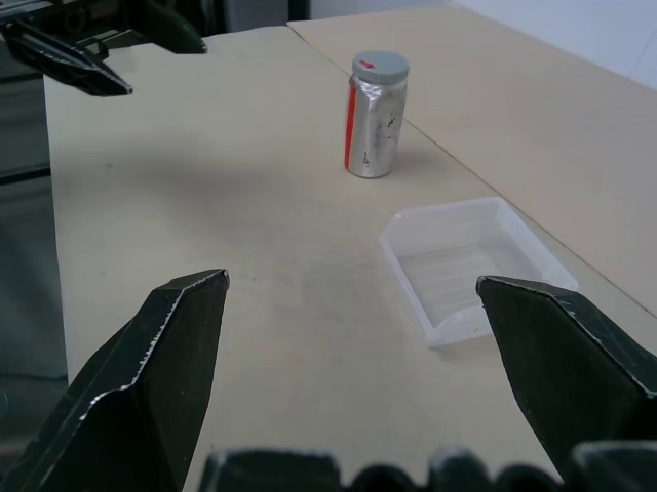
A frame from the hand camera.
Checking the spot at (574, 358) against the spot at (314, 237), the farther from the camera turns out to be the spot at (314, 237).
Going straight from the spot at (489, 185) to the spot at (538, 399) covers 38.2 cm.
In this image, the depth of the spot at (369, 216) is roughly 38.5 cm.
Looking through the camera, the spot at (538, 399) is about 7.7 cm away.
